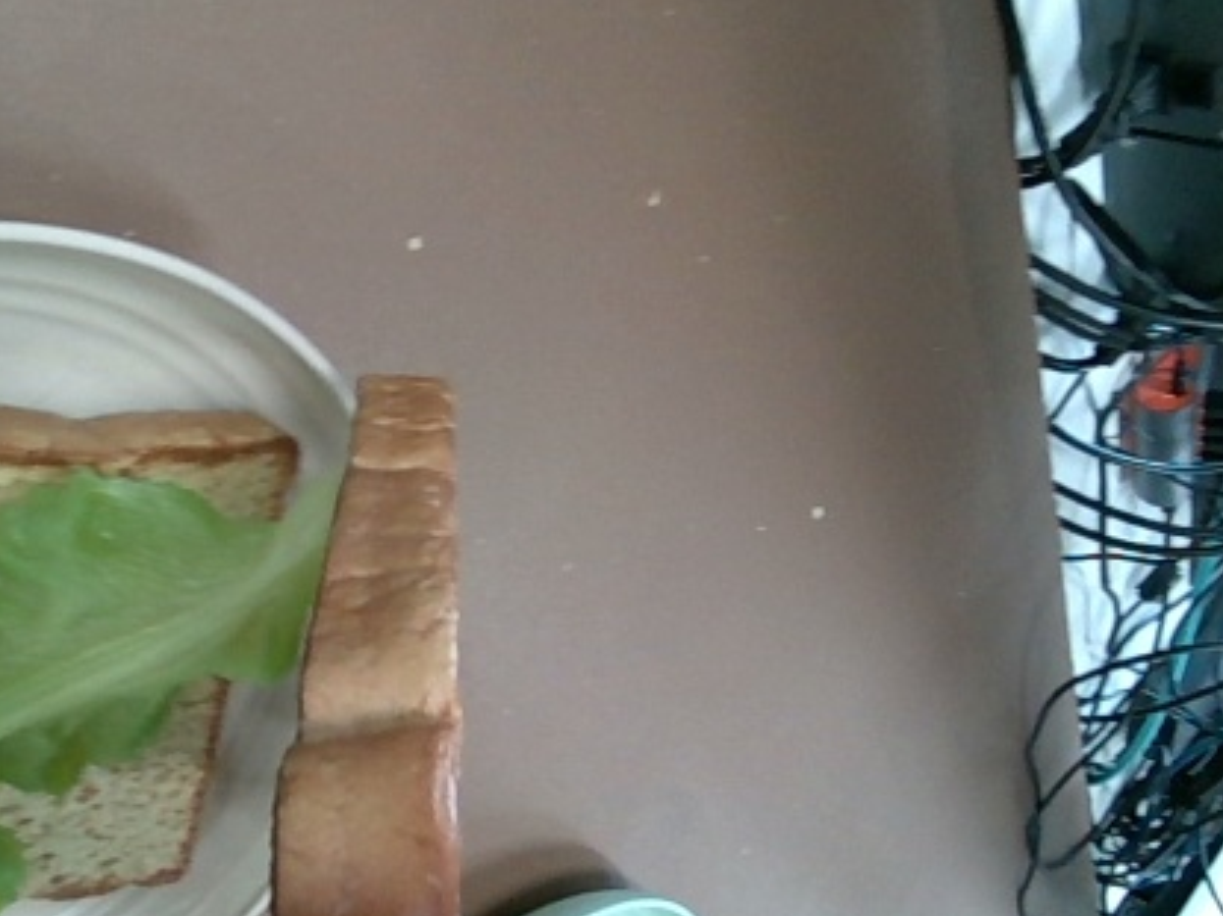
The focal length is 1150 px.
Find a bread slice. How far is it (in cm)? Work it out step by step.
Position in the image: (369, 773)
Opposite edges: (284, 774), (455, 774)
Size in the image = 455 - 284 = 171 px
Actual size: about 1.8 cm
Distance from the camera = focal length * actual size / size in the image = 1150 * 1.8 / 171 = 12.1 cm
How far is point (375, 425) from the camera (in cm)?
19.2
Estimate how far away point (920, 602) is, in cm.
53.8
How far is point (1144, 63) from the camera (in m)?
0.439
